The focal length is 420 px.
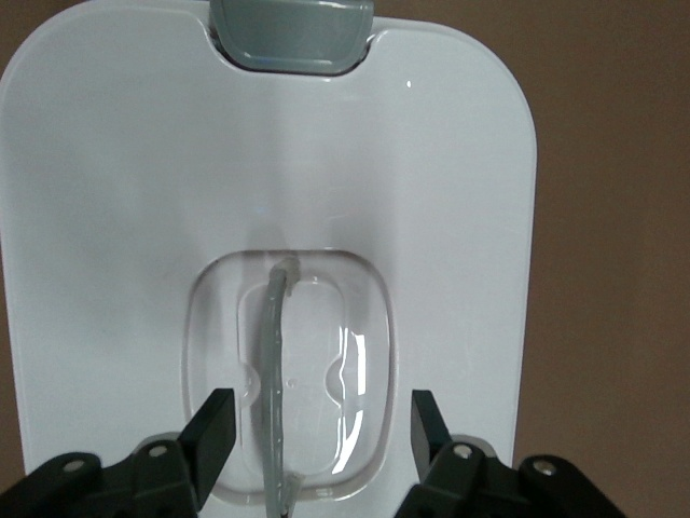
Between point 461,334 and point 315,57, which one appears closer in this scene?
point 315,57

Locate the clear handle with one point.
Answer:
(276, 366)

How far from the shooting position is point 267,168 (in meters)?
0.177

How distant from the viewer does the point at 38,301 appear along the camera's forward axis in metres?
0.174

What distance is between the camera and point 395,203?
18.9 cm

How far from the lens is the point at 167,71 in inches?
6.45

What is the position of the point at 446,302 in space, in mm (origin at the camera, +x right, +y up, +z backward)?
(48, -19, -203)

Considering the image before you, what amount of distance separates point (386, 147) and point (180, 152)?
8.7 centimetres

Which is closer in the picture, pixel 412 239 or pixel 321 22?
pixel 321 22

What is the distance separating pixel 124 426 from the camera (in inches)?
7.49

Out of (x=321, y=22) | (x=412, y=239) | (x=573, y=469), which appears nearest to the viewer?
(x=573, y=469)

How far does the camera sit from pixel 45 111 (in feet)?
0.527

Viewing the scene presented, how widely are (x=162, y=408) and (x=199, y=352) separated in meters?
0.031

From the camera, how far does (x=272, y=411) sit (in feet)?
0.635

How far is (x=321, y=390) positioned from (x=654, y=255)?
0.367 m

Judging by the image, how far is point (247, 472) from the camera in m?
0.209

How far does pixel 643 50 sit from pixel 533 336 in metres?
0.268

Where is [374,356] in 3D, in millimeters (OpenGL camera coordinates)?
(13, -45, -205)
